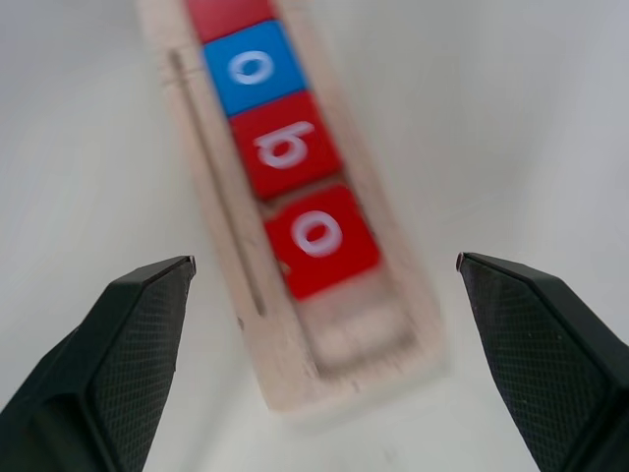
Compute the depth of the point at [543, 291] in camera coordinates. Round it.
0.07 metres
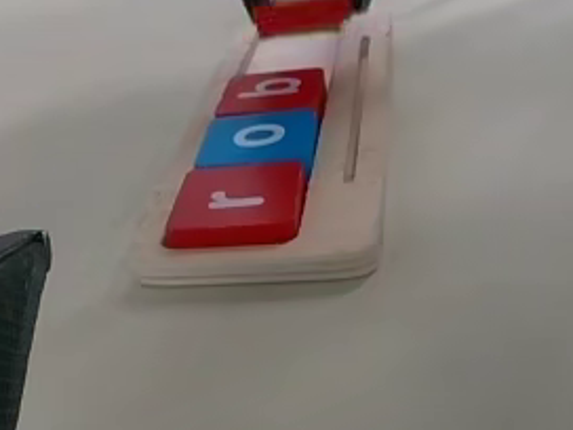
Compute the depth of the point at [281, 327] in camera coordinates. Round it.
0.18 metres
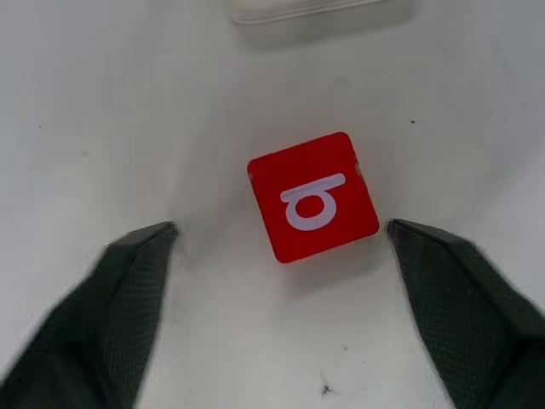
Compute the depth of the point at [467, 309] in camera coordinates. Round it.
0.07 metres
